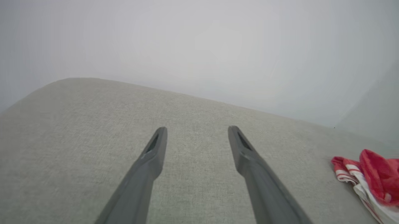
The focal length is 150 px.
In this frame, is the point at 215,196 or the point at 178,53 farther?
the point at 178,53

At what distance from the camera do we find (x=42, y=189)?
14.4 cm

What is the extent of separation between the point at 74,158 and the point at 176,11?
37.9 centimetres

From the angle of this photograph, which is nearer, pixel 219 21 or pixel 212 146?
pixel 212 146

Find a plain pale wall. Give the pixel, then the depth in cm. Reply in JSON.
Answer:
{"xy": [199, 47], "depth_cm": 43.2}

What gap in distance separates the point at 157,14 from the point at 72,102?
28.3 cm

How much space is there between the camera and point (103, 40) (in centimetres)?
40.8

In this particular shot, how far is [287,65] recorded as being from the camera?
48.2cm

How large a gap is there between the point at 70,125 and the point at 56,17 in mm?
352

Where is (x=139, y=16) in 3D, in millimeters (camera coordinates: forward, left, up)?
(381, 151, 232)

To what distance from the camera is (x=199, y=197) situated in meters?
0.170

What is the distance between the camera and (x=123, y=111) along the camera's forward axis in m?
0.267

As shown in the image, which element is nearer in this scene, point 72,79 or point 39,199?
point 39,199

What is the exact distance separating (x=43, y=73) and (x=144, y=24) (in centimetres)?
35.9

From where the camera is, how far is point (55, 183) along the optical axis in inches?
5.99

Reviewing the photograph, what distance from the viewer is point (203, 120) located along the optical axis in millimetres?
279

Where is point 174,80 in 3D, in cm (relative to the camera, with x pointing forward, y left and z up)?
(48.2, 7.5, 8.5)

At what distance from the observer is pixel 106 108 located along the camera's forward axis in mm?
263
